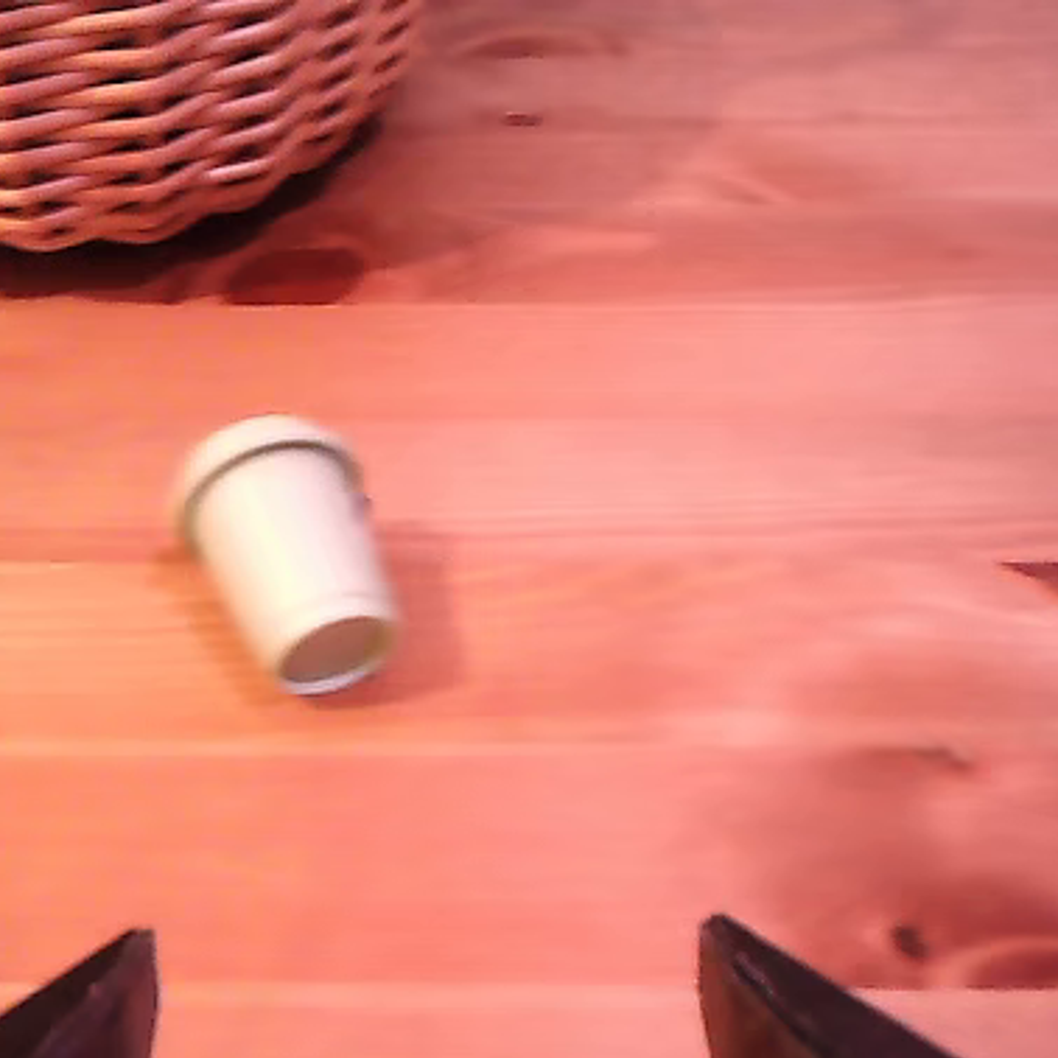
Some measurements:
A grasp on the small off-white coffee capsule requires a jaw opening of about three centimetres.
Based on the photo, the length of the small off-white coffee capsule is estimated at five centimetres.
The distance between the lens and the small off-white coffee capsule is twenty-two centimetres.
